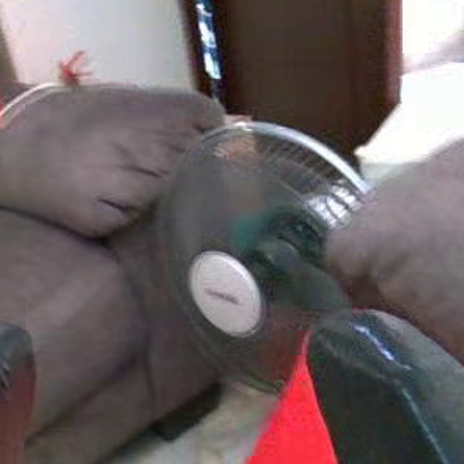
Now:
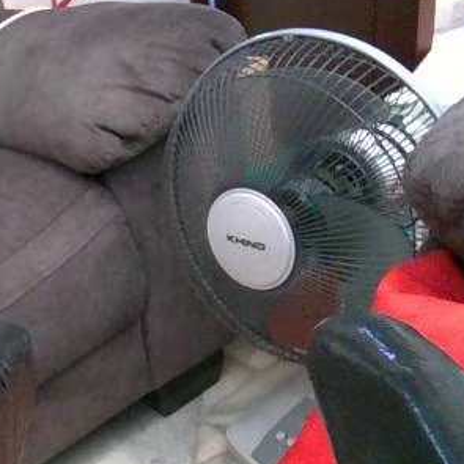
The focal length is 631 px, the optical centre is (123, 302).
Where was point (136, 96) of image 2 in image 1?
[129, 173]
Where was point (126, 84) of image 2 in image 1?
[121, 163]
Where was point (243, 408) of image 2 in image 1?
[236, 433]
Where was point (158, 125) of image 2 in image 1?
[149, 196]
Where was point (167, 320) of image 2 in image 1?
[166, 357]
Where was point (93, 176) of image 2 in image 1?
[97, 240]
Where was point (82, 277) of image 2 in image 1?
[89, 325]
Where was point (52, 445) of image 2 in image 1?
out of view
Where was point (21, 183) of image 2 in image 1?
[36, 247]
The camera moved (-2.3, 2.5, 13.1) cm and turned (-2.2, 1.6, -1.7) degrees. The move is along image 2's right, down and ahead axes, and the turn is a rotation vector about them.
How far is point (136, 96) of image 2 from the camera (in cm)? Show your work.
Match in image 1: (129, 173)
Lens distortion: small
Corrected for the turn = (129, 173) rotated by (2.2, -1.6, 1.7) degrees = (116, 148)
Disparity in y = 148 - 96 = 52 px
Pixels from centre = 148 - 302 = -154 px
Depth = (focal length · move down - pixels from centre · move ahead) / disparity = (631 · 2.5 - (-154) · 13.1) / 52 = (1577.5 - (-2017.4)) / 52 = 3594.9 / 52 = 69.1 cm
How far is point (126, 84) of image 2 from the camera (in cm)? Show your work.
Match in image 1: (121, 163)
Lens distortion: small
Corrected for the turn = (121, 163) rotated by (2.2, -1.6, 1.7) degrees = (108, 137)
Disparity in y = 137 - 84 = 53 px
Pixels from centre = 137 - 302 = -165 px
Depth = (focal length · move down - pixels from centre · move ahead) / disparity = (631 · 2.5 - (-165) · 13.1) / 53 = (1577.5 - (-2161.5)) / 53 = 3739 / 53 = 70.5 cm
